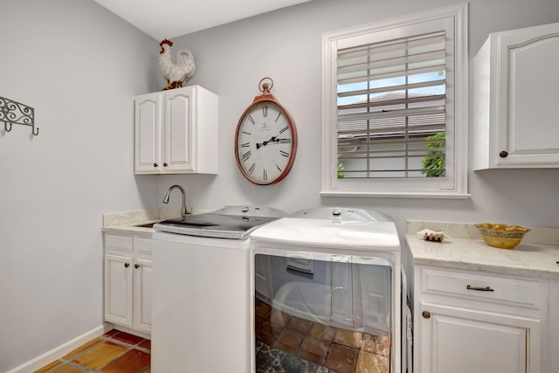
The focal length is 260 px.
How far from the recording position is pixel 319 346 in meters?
1.20

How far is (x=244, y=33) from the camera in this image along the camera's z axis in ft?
7.50

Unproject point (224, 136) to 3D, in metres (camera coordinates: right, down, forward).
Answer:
(-0.51, -0.46, 2.36)

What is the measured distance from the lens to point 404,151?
1.77 m

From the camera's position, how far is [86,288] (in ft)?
6.67

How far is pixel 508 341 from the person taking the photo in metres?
1.12

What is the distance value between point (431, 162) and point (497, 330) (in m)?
0.99

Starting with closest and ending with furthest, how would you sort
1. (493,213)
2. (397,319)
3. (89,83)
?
(397,319) → (493,213) → (89,83)

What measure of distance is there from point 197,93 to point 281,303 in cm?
178

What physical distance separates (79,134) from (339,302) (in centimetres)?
221

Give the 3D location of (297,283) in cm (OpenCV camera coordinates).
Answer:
(9, 47, 123)

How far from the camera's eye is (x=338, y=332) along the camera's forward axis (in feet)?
3.80

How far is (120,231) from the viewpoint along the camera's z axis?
6.84 feet

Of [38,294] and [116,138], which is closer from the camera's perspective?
[38,294]

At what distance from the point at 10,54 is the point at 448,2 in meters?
2.83

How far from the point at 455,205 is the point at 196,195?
211 cm

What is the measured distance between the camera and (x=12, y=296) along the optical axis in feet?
5.32

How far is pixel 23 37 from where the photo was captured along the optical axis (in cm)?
167

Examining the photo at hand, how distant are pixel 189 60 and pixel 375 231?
219 cm

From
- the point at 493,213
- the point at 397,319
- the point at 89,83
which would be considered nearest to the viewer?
the point at 397,319

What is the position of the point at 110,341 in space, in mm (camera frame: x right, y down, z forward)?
(-1345, 1237, 2039)

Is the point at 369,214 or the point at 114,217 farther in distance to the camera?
the point at 114,217

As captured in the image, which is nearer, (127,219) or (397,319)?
(397,319)
